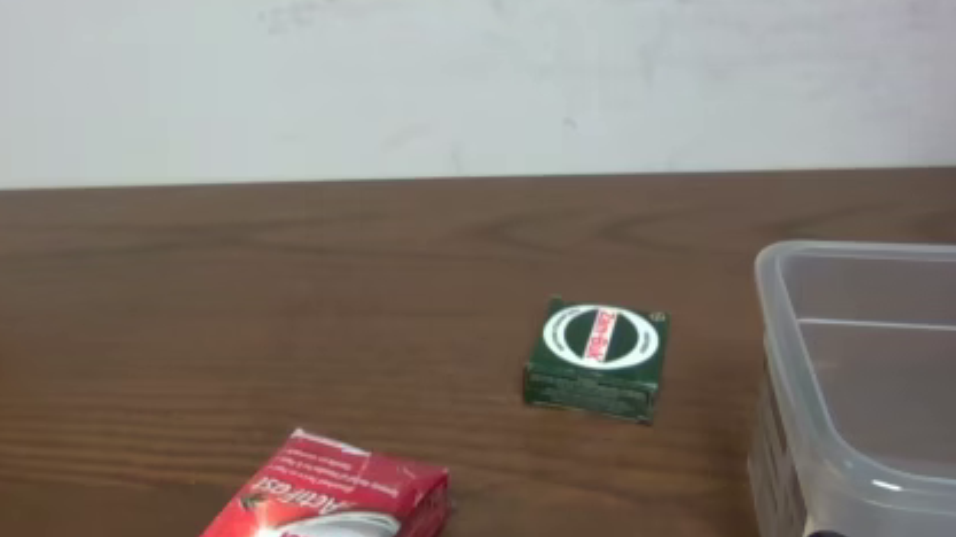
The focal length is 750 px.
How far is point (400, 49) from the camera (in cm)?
56.8
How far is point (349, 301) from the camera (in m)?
0.469
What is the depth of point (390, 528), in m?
0.267
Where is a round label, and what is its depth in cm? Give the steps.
Location: (601, 336)
Endpoints: (544, 337), (656, 337)
Size in pixels = 656 − 544 = 112 px
True size ≈ 5.5 cm
Distance = focal length × true size / size in pixels = 750 × 5.5 / 112 = 36.8 cm
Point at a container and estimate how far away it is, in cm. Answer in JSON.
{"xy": [952, 347], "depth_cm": 30.3}
